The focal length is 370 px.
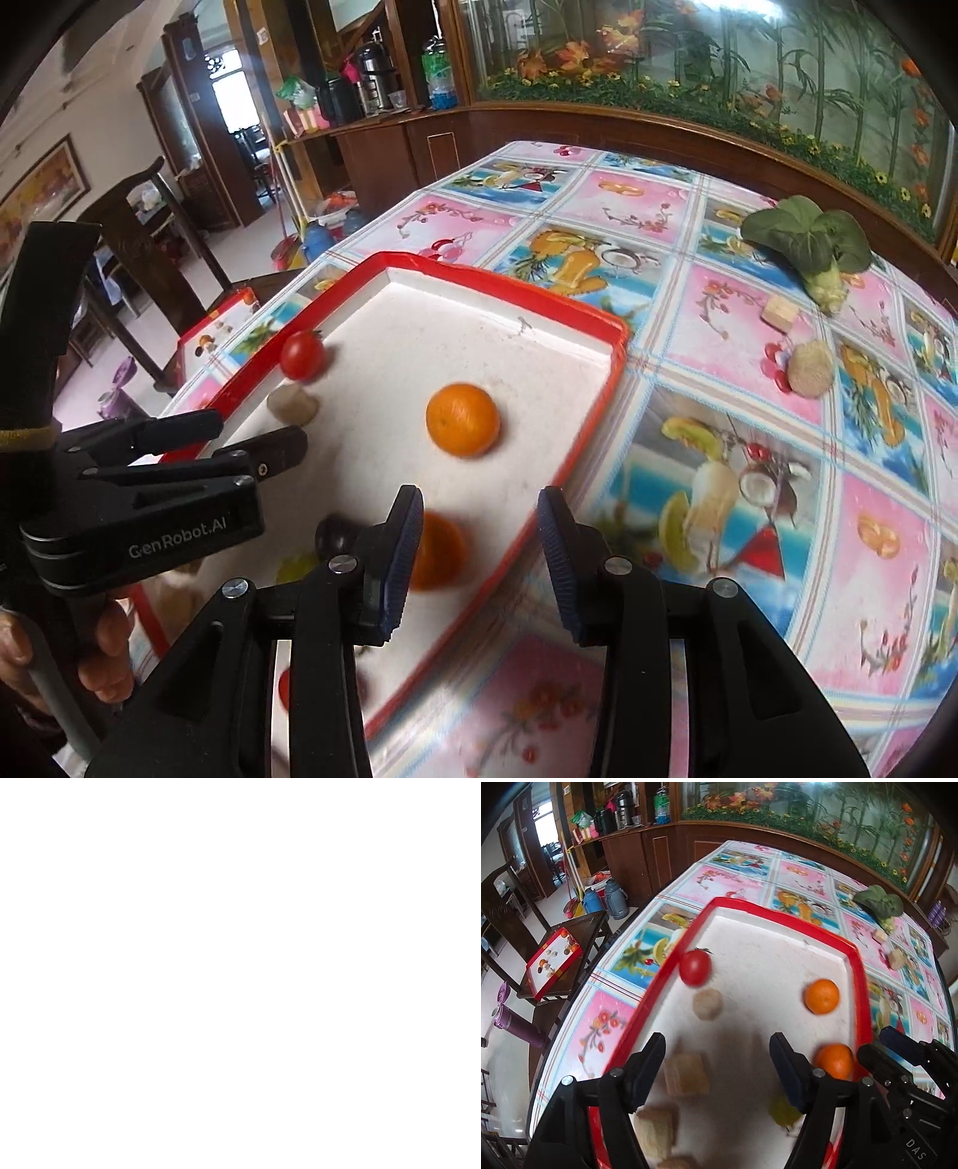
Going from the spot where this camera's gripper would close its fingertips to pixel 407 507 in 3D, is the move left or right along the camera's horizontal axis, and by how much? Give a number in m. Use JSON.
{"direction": "left", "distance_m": 0.021}

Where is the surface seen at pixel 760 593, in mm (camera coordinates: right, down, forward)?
(131, 89, 114)

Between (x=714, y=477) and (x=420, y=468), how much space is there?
14.8cm

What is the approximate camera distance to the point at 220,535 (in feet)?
0.270

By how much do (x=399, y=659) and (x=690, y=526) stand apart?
0.464ft

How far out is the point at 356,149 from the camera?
1.209m

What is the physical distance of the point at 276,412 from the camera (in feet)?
0.627

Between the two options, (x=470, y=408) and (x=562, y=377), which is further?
(x=562, y=377)

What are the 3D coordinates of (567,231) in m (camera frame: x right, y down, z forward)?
(0.083, -0.150, 0.299)

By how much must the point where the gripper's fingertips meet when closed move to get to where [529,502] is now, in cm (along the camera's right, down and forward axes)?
(2.3, 1.0, 3.1)

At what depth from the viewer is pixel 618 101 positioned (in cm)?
78.0

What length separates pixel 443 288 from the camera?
0.820ft

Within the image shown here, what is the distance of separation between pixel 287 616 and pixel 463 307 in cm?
21.7

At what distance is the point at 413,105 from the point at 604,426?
1477 millimetres

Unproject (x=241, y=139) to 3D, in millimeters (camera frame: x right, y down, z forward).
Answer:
(-2357, -2613, 2434)

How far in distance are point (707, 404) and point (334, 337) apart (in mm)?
247

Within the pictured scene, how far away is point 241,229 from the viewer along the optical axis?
8.712ft

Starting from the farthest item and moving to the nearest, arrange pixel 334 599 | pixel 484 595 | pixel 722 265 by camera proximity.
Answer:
pixel 722 265 > pixel 484 595 > pixel 334 599

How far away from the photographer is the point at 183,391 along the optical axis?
23.3cm

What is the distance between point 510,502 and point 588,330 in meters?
0.105

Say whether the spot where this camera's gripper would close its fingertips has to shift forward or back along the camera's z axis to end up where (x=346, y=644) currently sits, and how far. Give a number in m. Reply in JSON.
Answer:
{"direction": "back", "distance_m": 0.074}

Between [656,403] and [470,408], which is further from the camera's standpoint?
[656,403]

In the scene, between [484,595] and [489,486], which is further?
[489,486]

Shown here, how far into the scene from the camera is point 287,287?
0.291 metres

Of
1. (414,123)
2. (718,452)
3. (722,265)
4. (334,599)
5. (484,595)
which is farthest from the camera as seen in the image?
(414,123)

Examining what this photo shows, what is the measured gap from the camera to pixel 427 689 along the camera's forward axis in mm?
116

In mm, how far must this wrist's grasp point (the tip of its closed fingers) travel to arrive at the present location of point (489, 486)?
39
